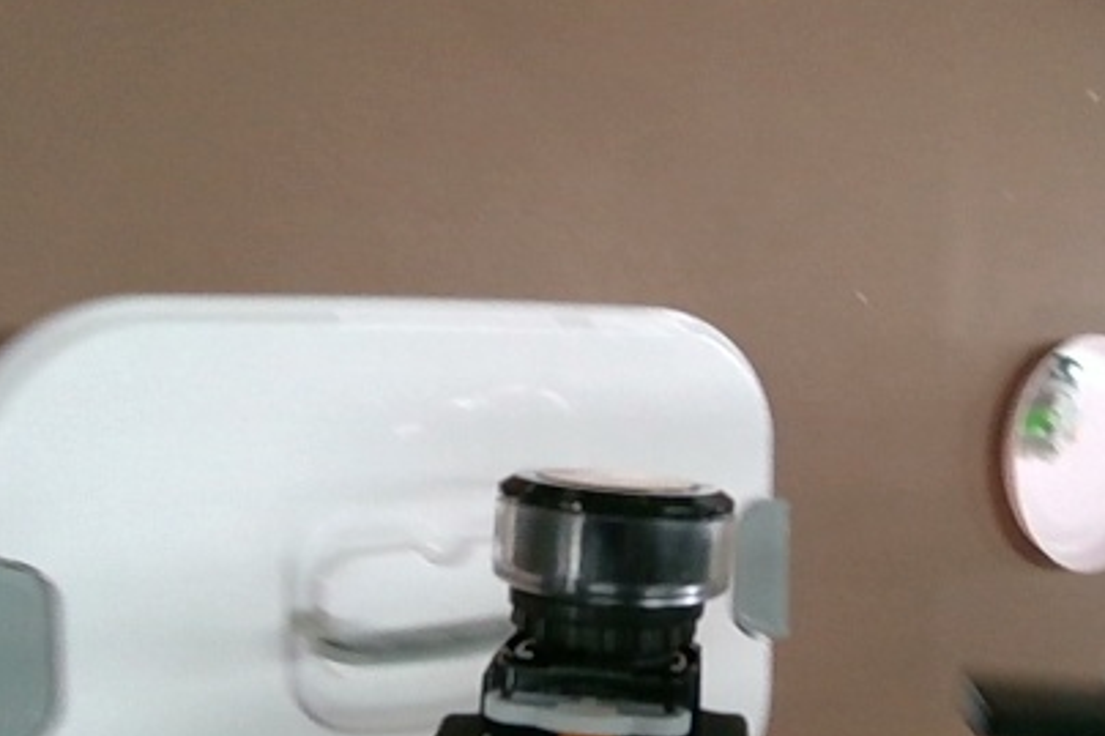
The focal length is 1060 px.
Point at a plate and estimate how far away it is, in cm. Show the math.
Position in the image: (1087, 433)
Edges: (1071, 567), (1101, 334)
Size in pixels = √((1101 − 1071)² + (567 − 334)²) = 235 px
True size ≈ 18.4 cm
Distance from the camera = focal length × true size / size in pixels = 1060 × 18.4 / 235 = 83.0 cm
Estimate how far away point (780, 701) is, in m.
0.70
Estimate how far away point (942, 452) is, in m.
0.77
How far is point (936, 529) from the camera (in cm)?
76.5
